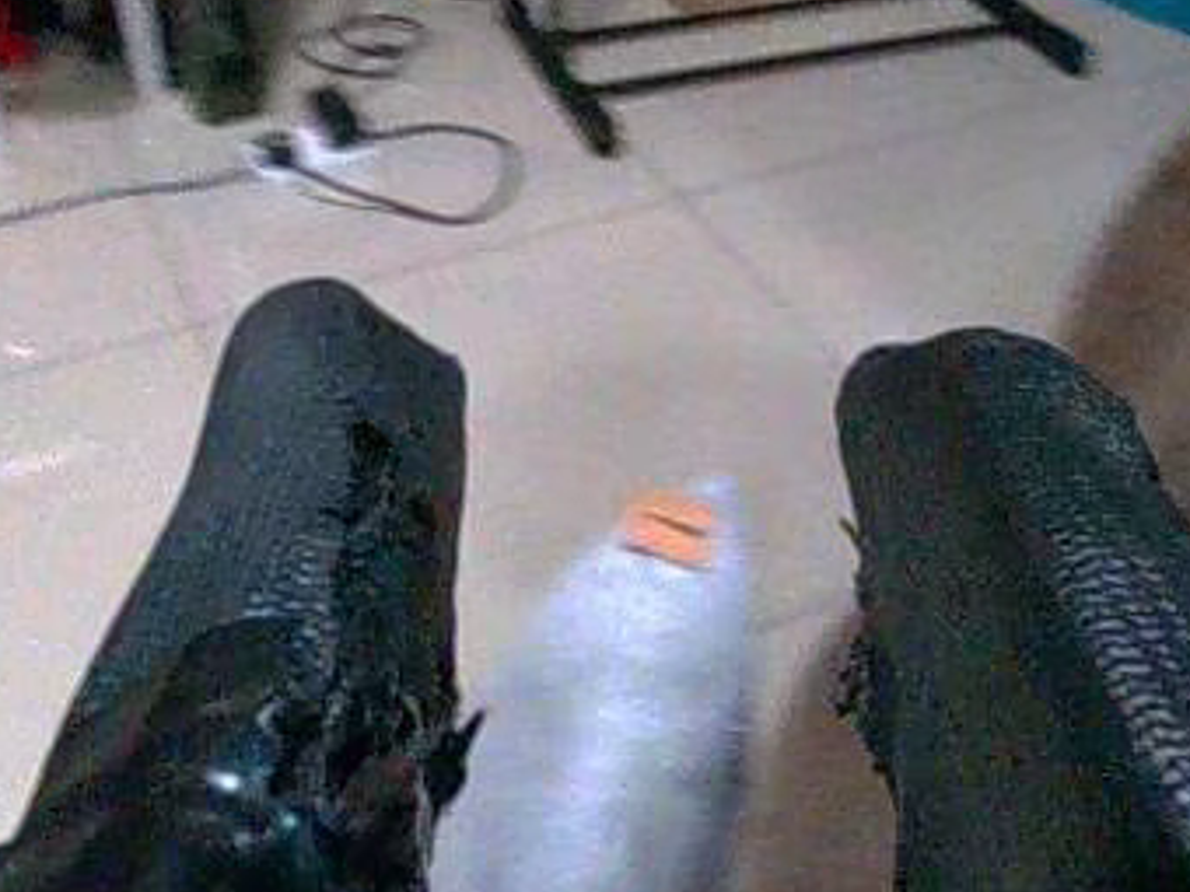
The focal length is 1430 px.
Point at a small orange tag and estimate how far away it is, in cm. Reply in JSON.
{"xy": [670, 529], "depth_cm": 72.2}
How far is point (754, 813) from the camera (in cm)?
62.3
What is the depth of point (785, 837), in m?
0.60
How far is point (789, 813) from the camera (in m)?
0.61
